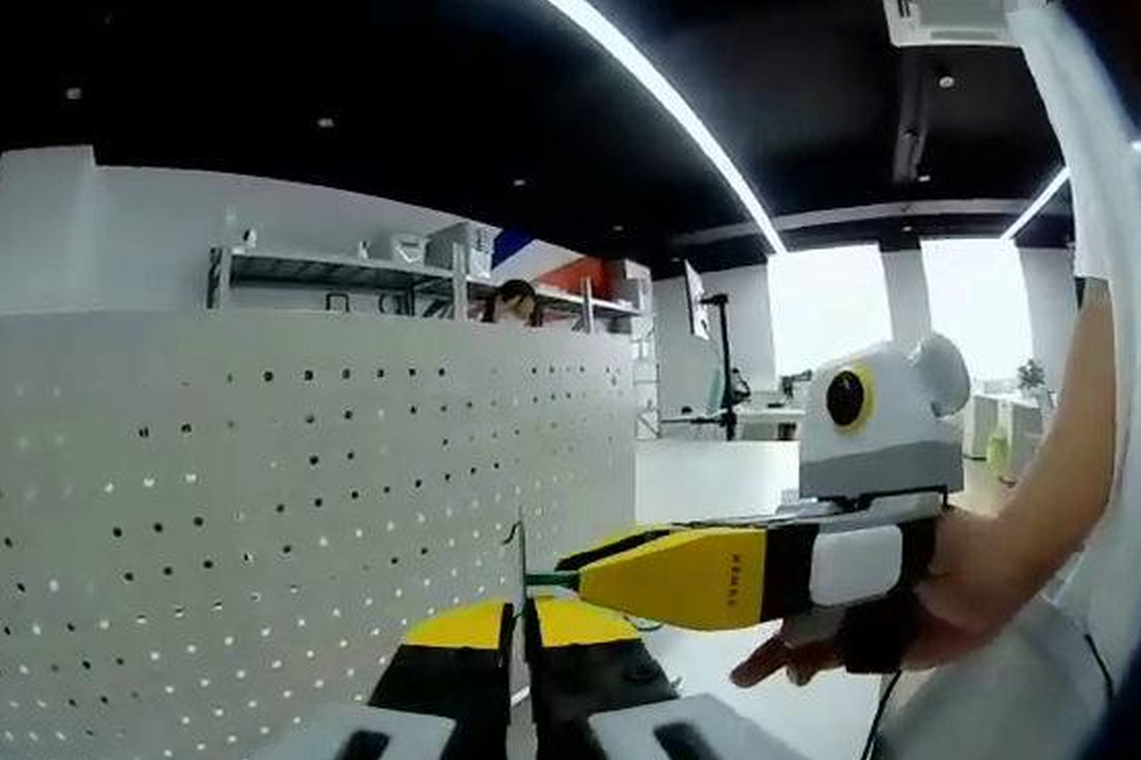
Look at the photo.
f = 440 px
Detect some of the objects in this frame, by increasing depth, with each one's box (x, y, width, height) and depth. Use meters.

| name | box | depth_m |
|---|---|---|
| white box | [371, 233, 57, 33] | 2.643 |
| white box | [426, 220, 68, 58] | 2.963 |
| metal shelf rack | [206, 245, 435, 87] | 2.996 |
| white desk | [661, 402, 142, 37] | 3.276 |
| white box | [612, 276, 41, 37] | 4.587 |
| white box | [606, 260, 45, 20] | 4.732 |

